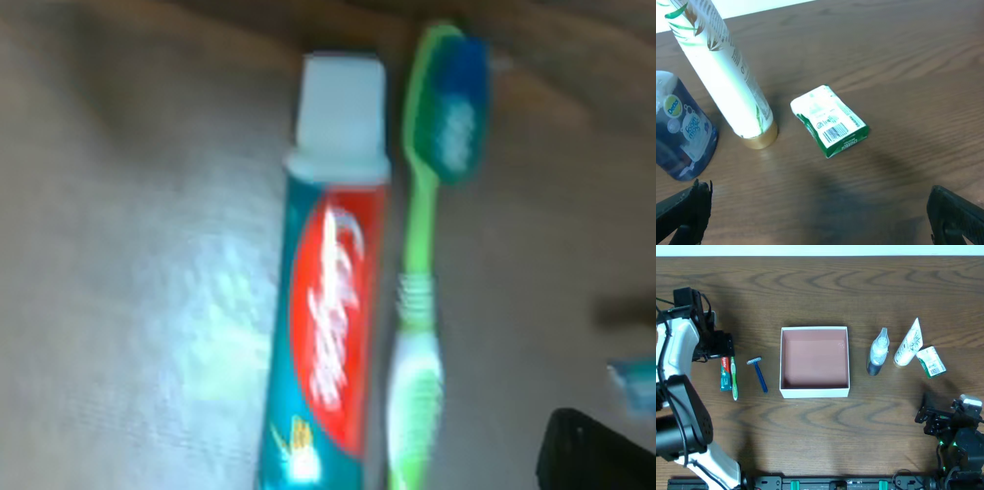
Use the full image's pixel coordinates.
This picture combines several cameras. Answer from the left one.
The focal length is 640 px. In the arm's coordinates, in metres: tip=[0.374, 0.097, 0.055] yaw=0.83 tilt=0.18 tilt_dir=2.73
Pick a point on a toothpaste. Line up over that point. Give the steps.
Toothpaste: pixel (324, 356)
Spot straight below the gripper: (266, 287)
Error right in the picture ≈ 0.014 m
Error up in the picture ≈ -0.009 m
Picture right, in the arm's axes = (cos(yaw), sin(yaw)) = (cos(0.83), sin(0.83)) = (0.675, 0.738)
Picture up, in the arm's axes = (-sin(yaw), cos(yaw)) = (-0.738, 0.675)
Move = error right * picture right + error up * picture up = 0.014 * (0.675, 0.738) + (-0.009) * (-0.738, 0.675) = (0.016, 0.004) m
Target = tip + move = (0.374, 0.097) + (0.016, 0.004) = (0.390, 0.101) m
Distance to move = sqrt(0.016^2 + 0.004^2) = 0.016 m
Lined up to begin with (within 0.02 m)? 0.016 < 0.02, so yes
